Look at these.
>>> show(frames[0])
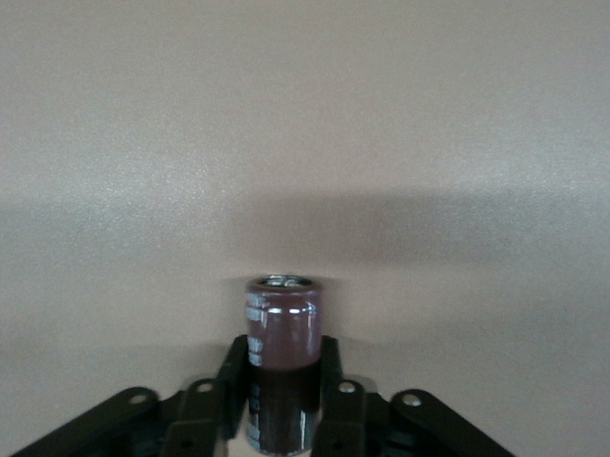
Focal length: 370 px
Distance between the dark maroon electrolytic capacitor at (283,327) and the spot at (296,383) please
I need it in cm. Approx. 2.1 cm
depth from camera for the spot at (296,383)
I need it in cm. Approx. 13.2 cm
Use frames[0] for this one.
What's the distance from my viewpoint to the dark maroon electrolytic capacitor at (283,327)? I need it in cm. Approx. 13.0 cm
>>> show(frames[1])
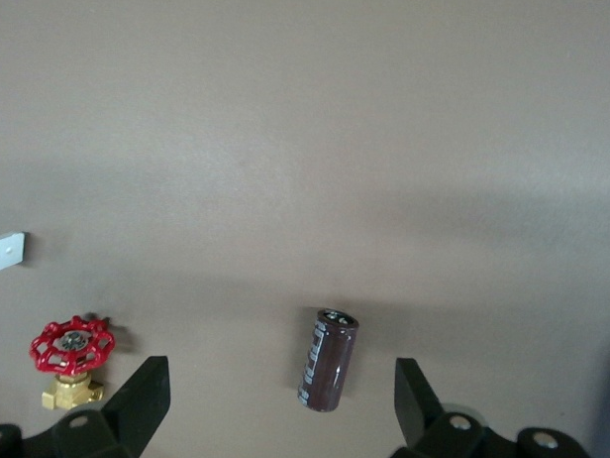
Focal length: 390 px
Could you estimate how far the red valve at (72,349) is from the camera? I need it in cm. Approx. 26.2 cm
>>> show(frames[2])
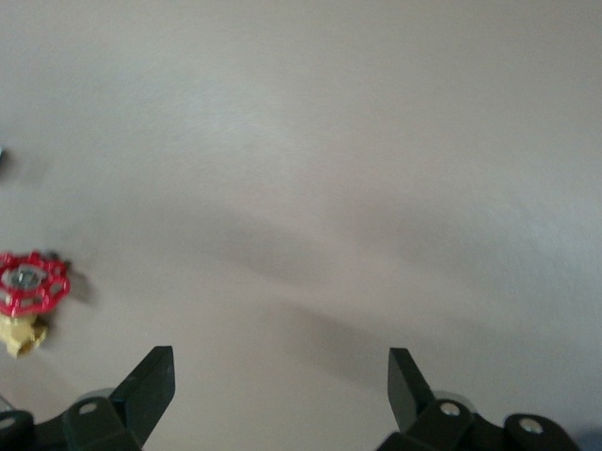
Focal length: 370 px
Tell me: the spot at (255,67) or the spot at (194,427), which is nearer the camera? The spot at (255,67)
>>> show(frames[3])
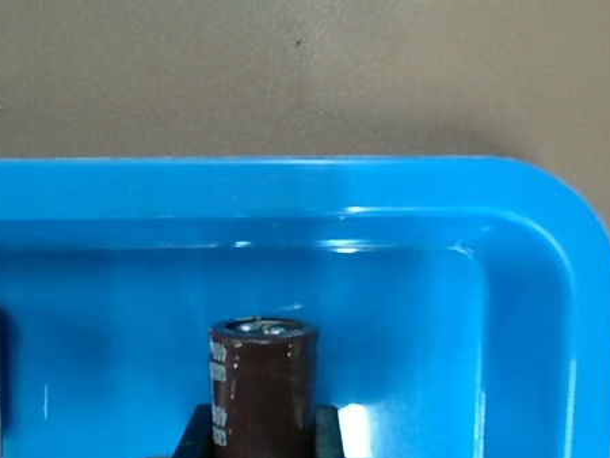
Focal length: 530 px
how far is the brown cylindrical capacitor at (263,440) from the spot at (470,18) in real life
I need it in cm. Approx. 13.2 cm
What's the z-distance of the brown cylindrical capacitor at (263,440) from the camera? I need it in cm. Approx. 12.9 cm
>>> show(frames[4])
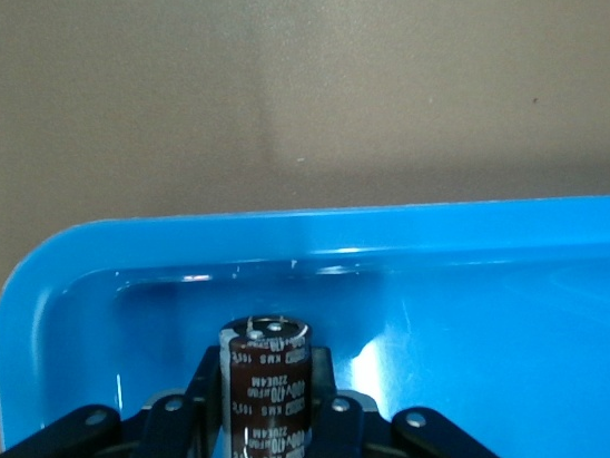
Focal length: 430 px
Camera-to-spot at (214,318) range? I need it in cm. Approx. 15.5 cm
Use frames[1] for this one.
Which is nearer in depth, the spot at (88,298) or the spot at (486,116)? The spot at (486,116)
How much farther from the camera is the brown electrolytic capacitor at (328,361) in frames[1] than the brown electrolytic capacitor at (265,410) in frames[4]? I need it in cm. 11.9 cm
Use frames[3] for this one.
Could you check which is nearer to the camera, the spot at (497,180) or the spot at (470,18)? The spot at (497,180)
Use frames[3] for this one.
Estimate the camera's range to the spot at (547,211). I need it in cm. Approx. 12.8 cm
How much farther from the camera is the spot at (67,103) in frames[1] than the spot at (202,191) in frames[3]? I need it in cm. 15.7 cm
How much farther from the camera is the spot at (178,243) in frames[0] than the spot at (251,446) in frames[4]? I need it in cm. 2.4 cm
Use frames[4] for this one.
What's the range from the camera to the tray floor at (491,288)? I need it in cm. Approx. 16.1 cm
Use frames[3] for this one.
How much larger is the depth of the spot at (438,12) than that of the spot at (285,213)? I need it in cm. Approx. 3.2 cm
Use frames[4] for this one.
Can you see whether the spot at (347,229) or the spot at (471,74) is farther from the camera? The spot at (471,74)
